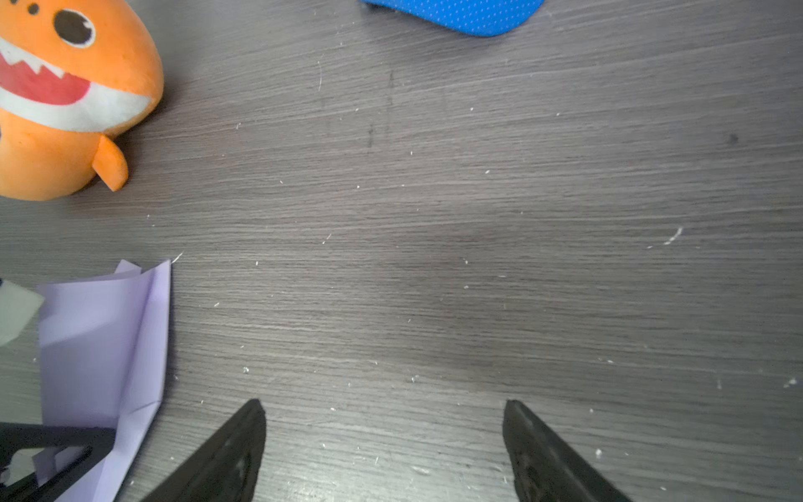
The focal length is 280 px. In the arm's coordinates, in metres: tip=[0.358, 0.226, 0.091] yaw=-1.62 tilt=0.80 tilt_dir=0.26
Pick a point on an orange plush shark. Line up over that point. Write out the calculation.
Orange plush shark: at (65, 130)
Spot straight below the gripper: (421, 383)
Gap right in the image ≈ -0.280 m
Gap up in the image ≈ 0.184 m
Image right, in the arm's axes = (cos(yaw), sin(yaw)) = (cos(-1.62), sin(-1.62)) = (-0.049, -0.999)
Image up, in the arm's axes = (-sin(yaw), cos(yaw)) = (0.999, -0.049)
Move = gap right × image right + gap up × image up = -0.280 × (-0.049, -0.999) + 0.184 × (0.999, -0.049) = (0.198, 0.271) m
New position = tip + move = (0.358, 0.226) + (0.198, 0.271) = (0.556, 0.497) m
Length of the move = √(0.198² + 0.271²) = 0.336 m
Already lined up (within 0.02 m)? 0.336 ≥ 0.02, so no
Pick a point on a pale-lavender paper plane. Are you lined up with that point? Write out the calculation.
Pale-lavender paper plane: at (104, 347)
Spot straight below the gripper: (421, 383)
Gap right in the image ≈ -0.257 m
Gap up in the image ≈ 0.020 m
Image right, in the arm's axes = (cos(yaw), sin(yaw)) = (cos(-1.62), sin(-1.62)) = (-0.049, -0.999)
Image up, in the arm's axes = (-sin(yaw), cos(yaw)) = (0.999, -0.049)
Move = gap right × image right + gap up × image up = -0.257 × (-0.049, -0.999) + 0.020 × (0.999, -0.049) = (0.033, 0.256) m
New position = tip + move = (0.358, 0.226) + (0.033, 0.256) = (0.391, 0.482) m
Length of the move = √(0.033² + 0.256²) = 0.258 m
Lined up (within 0.02 m)? 0.258 ≥ 0.02, so no
